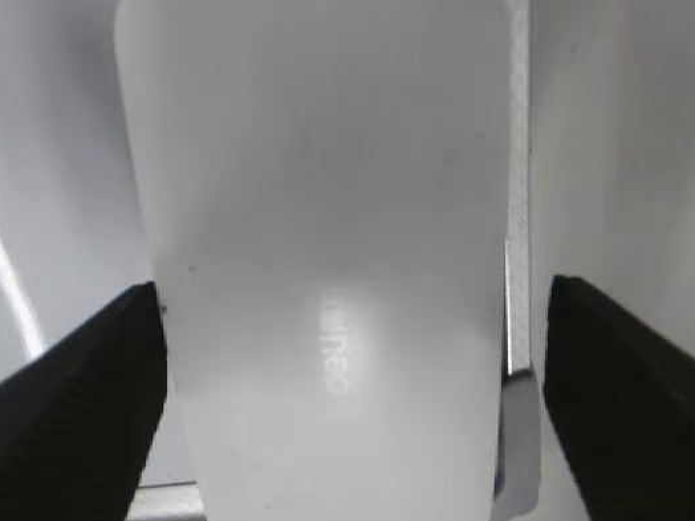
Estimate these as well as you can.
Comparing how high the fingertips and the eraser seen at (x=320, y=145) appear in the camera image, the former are lower.
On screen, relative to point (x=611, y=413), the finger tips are higher.
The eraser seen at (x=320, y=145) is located 3.7 centimeters from the end effector's fingertips.
